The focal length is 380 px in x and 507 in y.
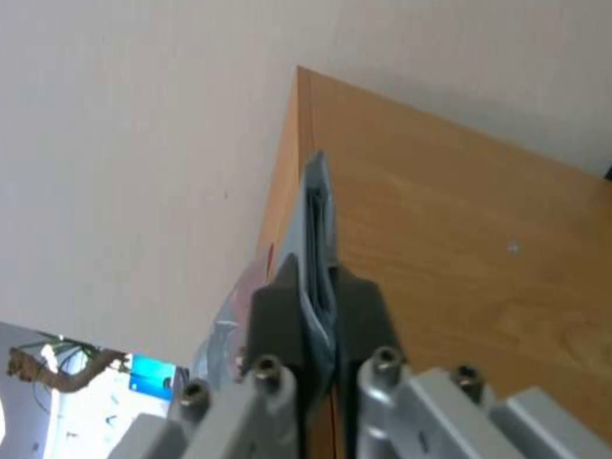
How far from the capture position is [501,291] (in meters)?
0.21

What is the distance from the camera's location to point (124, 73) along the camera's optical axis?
37.9cm

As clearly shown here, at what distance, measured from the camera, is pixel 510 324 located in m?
0.20

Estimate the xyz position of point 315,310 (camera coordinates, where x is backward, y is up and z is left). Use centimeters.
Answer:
(-11.5, -1.8, -0.3)

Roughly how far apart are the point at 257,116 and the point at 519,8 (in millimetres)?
266

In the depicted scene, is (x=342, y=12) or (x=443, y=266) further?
(x=342, y=12)

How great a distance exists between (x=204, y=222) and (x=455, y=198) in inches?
11.89

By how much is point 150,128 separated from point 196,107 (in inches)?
2.18

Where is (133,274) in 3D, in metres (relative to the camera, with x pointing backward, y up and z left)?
(-0.496, -0.045, 0.231)

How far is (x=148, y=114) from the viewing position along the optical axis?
0.40 metres

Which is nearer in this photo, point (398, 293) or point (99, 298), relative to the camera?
point (398, 293)

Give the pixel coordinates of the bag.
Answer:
[316, 271]

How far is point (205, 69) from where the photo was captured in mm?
383

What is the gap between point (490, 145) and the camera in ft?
1.17

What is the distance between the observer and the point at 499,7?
378 mm

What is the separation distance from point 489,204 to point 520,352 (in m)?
0.11

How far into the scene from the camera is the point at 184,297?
51.8cm

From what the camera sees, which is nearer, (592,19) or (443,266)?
(443,266)
